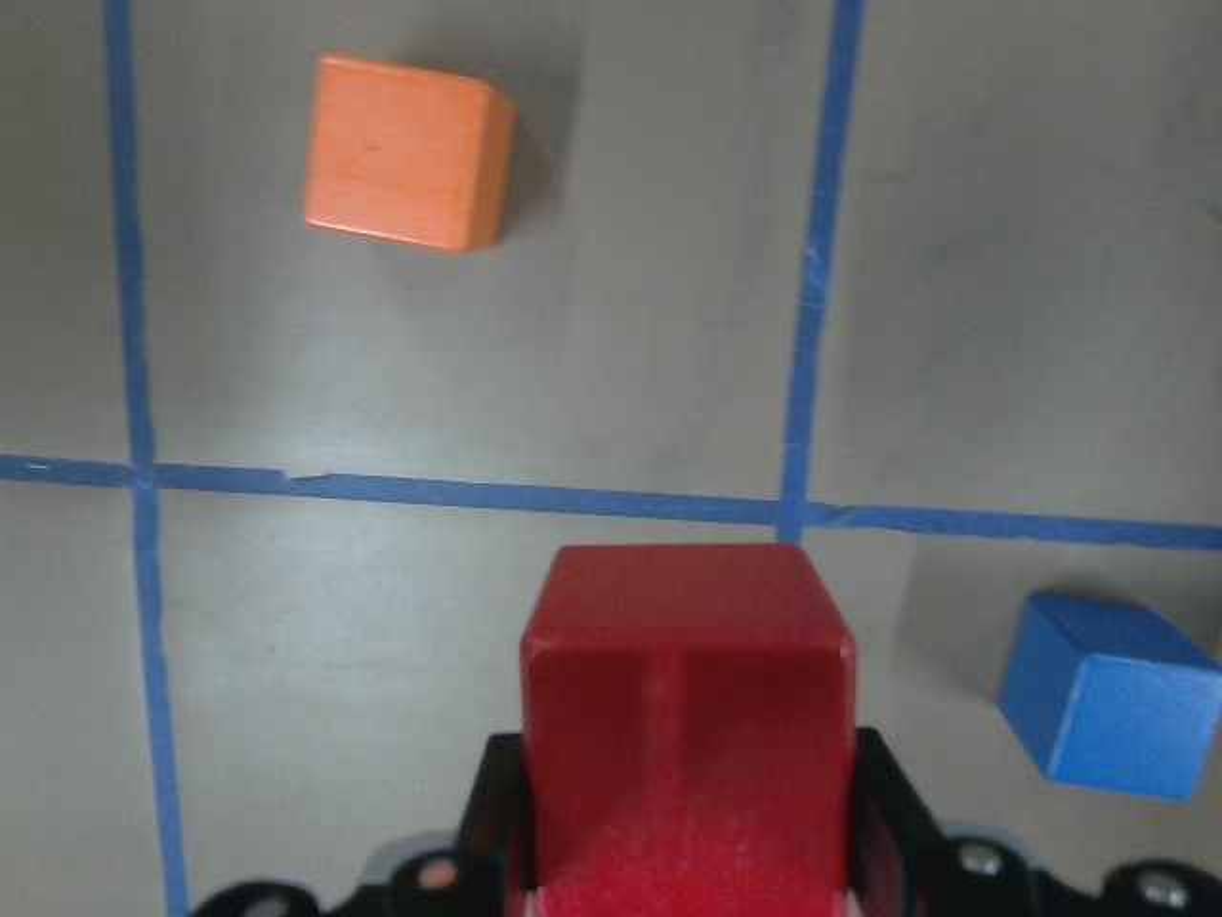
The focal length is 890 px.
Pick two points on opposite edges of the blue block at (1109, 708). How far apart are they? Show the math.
Real span ≈ 6.8 cm
Edge pixels: (1095, 788), (1129, 606)
Apparent span = sqrt((1129 - 1095)^2 + (788 - 606)^2) = 185 px
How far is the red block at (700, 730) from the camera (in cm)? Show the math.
Real span ≈ 5.0 cm
Edge pixels: (526, 730), (852, 730)
Apparent span = 852 - 526 = 326 px
Distance from the camera = focal length * real span / apparent span = 890 * 5.0 / 326 = 13.7 cm
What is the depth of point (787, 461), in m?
0.325
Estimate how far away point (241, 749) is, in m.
0.368
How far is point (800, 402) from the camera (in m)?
0.319
